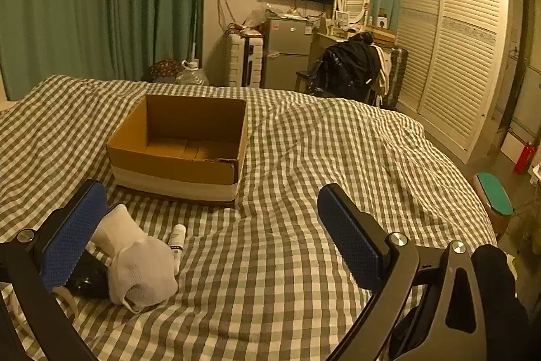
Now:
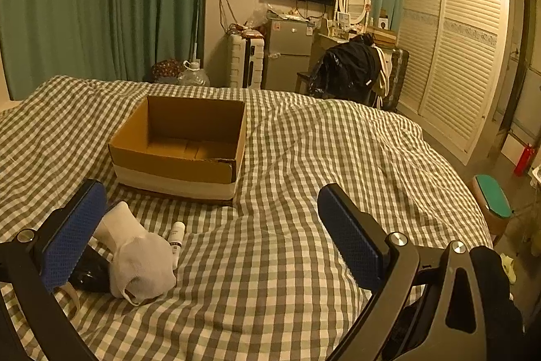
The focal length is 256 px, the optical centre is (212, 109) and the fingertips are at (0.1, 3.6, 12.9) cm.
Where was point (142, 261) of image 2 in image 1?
[141, 266]
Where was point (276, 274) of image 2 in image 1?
[283, 279]
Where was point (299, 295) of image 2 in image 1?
[308, 301]
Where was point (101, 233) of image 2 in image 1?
[99, 238]
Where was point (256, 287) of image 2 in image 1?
[262, 293]
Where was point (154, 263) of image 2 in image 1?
[154, 268]
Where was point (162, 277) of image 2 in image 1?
[163, 283]
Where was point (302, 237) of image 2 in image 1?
[308, 239]
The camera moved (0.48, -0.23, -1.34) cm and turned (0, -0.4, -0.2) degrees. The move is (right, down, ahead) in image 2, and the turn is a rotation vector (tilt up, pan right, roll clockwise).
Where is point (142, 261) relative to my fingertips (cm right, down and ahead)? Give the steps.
Same point in image 1: (141, 266)
Lens distortion: too large to triangulate
Depth by eye ≈ 21.6 cm
Right of the camera ≈ -7.1 cm
Down from the camera ≈ 15.2 cm
From the fingertips = (right, down, depth) − fingertips = (-7.1, 15.2, 21.6) − (0.1, 3.6, 12.9) = (-7.2, 11.6, 8.7) cm
If I closed now, would that point be between the fingertips? no
